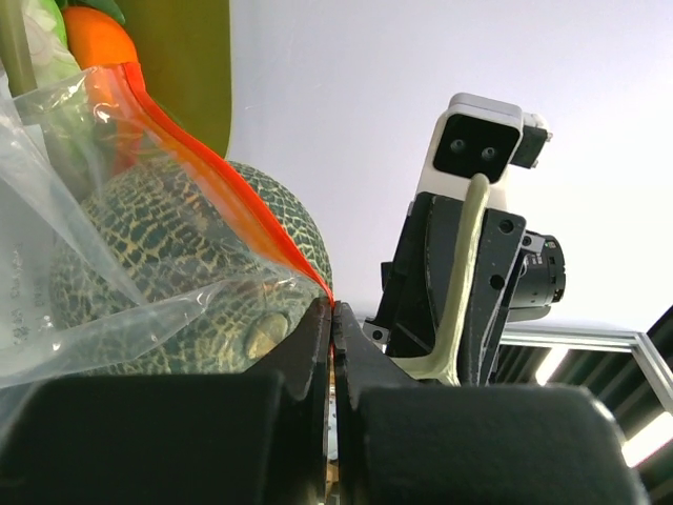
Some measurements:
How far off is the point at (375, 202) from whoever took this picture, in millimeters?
Approximately 681 mm.
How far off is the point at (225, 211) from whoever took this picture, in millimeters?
Approximately 148 mm.
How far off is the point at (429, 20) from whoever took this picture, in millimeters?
Approximately 497 mm.
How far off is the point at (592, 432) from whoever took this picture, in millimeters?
Approximately 32 mm.
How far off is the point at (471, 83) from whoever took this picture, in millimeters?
Approximately 549 mm.
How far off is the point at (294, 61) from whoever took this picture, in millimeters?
Approximately 531 mm.
